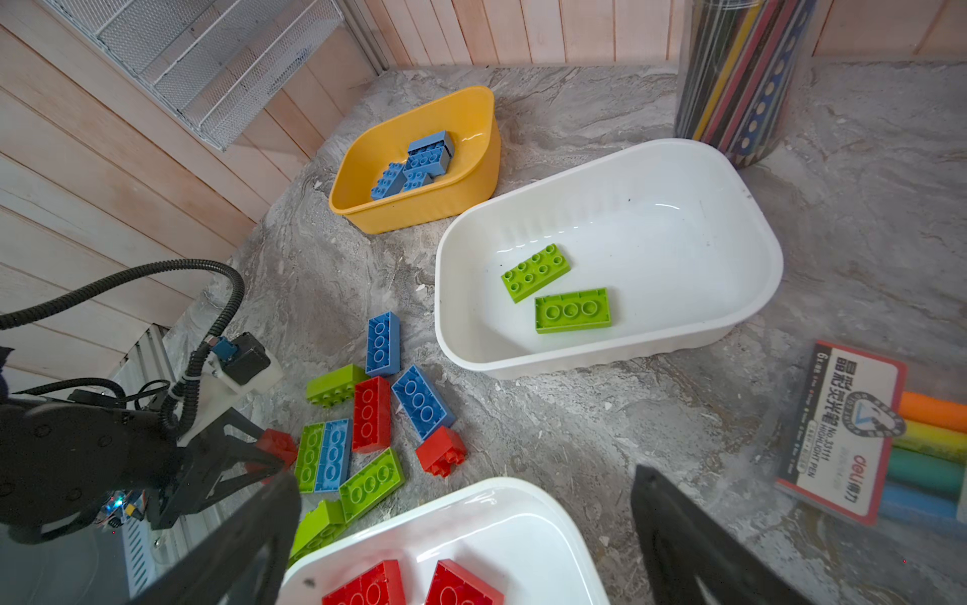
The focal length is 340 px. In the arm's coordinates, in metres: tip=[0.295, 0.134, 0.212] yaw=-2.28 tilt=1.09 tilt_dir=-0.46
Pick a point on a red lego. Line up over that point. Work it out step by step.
Red lego: pixel (441, 452)
Where the gripper would land: (553, 508)
Error right in the picture: about -0.094 m
Error up in the picture: about 0.041 m
Picture right, in the arm's axes = (cos(yaw), sin(yaw)) = (cos(-2.28), sin(-2.28)) = (-0.651, -0.759)
Picture up, in the arm's axes = (-sin(yaw), cos(yaw)) = (0.759, -0.651)
Move = error right * picture right + error up * picture up = -0.094 * (-0.651, -0.759) + 0.041 * (0.759, -0.651) = (0.092, 0.045) m
New position = tip + move = (0.295, 0.134) + (0.092, 0.045) = (0.387, 0.179) m
Length of the move = sqrt(0.092^2 + 0.045^2) = 0.102 m
Already lined up (within 0.02 m)? 0.102 >= 0.02, so no
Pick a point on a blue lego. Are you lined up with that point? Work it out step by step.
Blue lego: pixel (384, 324)
Where the gripper would land: (553, 508)
Error right in the picture: about -0.175 m
Error up in the picture: about 0.174 m
Picture right, in the arm's axes = (cos(yaw), sin(yaw)) = (cos(-2.28), sin(-2.28)) = (-0.651, -0.759)
Picture up, in the arm's axes = (-sin(yaw), cos(yaw)) = (0.759, -0.651)
Move = error right * picture right + error up * picture up = -0.175 * (-0.651, -0.759) + 0.174 * (0.759, -0.651) = (0.246, 0.020) m
New position = tip + move = (0.295, 0.134) + (0.246, 0.020) = (0.541, 0.154) m
Length of the move = sqrt(0.246^2 + 0.020^2) = 0.247 m
Lined up (within 0.02 m)? 0.247 >= 0.02, so no
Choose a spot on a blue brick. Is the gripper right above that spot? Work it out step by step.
Blue brick: pixel (424, 406)
Where the gripper would land: (553, 508)
Error right in the picture: about -0.118 m
Error up in the picture: about 0.082 m
Picture right, in the arm's axes = (cos(yaw), sin(yaw)) = (cos(-2.28), sin(-2.28)) = (-0.651, -0.759)
Picture up, in the arm's axes = (-sin(yaw), cos(yaw)) = (0.759, -0.651)
Move = error right * picture right + error up * picture up = -0.118 * (-0.651, -0.759) + 0.082 * (0.759, -0.651) = (0.139, 0.036) m
New position = tip + move = (0.295, 0.134) + (0.139, 0.036) = (0.434, 0.170) m
Length of the move = sqrt(0.139^2 + 0.036^2) = 0.144 m
Lined up (within 0.02 m)? 0.144 >= 0.02, so no
